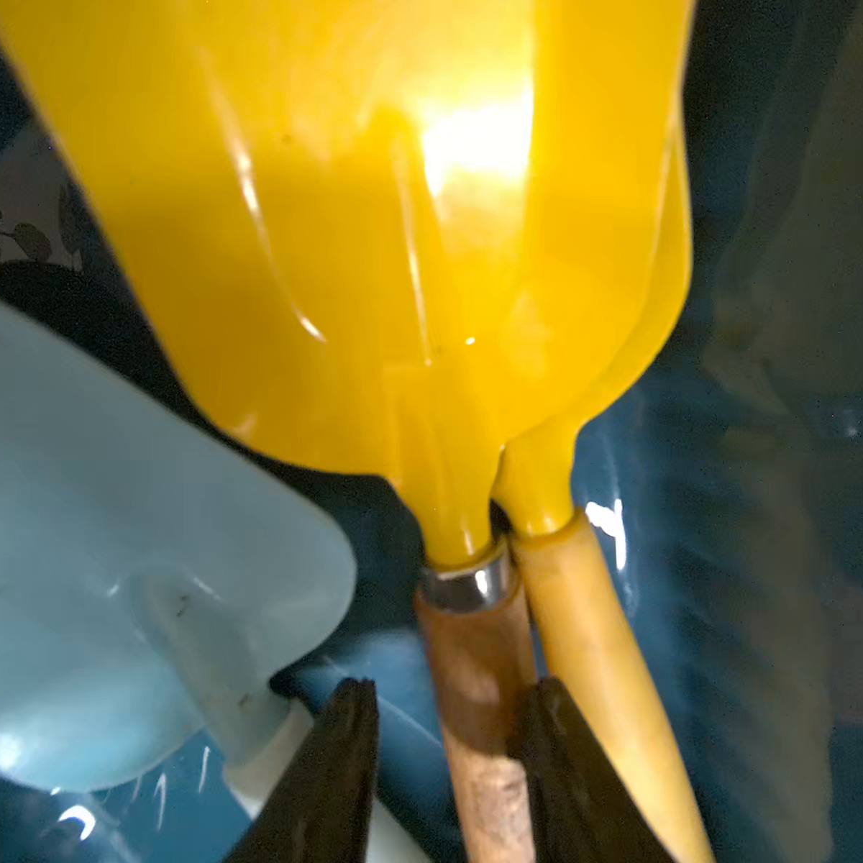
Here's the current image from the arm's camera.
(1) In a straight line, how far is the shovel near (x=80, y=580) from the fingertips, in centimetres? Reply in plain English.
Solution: The shovel near (x=80, y=580) is 6.9 cm away.
